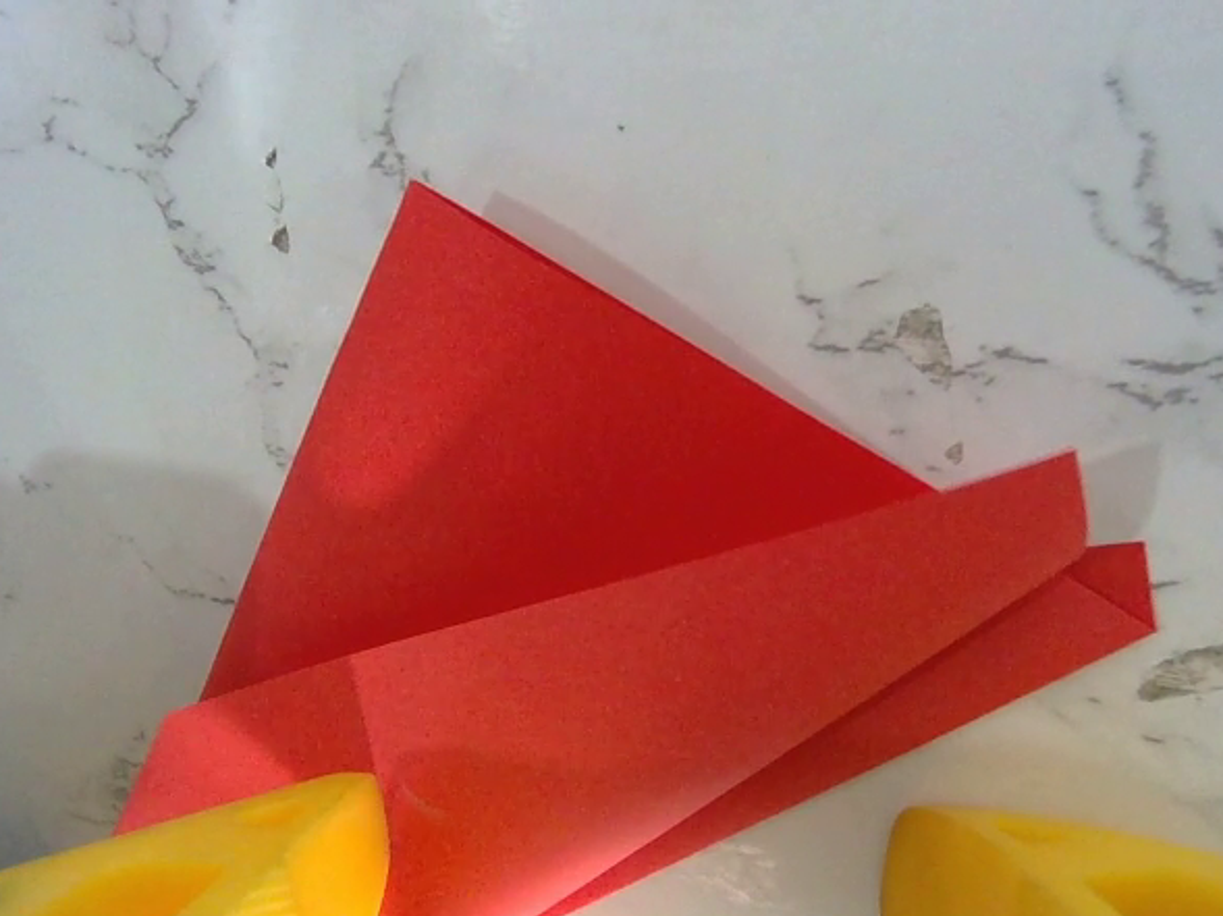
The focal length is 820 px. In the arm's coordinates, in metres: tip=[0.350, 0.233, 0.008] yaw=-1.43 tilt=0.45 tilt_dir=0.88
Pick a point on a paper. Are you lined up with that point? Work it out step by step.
Paper: pixel (596, 586)
Going straight down, the gripper lands at: (654, 820)
Gap right in the image: about -0.007 m
Gap up in the image: about 0.026 m
Image right, in the arm's axes = (cos(yaw), sin(yaw)) = (cos(-1.43), sin(-1.43)) = (0.140, -0.990)
Image up, in the arm's axes = (-sin(yaw), cos(yaw)) = (0.990, 0.140)
Move = gap right * image right + gap up * image up = -0.007 * (0.140, -0.990) + 0.026 * (0.990, 0.140) = (0.025, 0.011) m
New position = tip + move = (0.350, 0.233) + (0.025, 0.011) = (0.375, 0.244) m
Length of the move = sqrt(0.025^2 + 0.011^2) = 0.027 m
Lined up (within 0.02 m)? 0.027 >= 0.02, so no
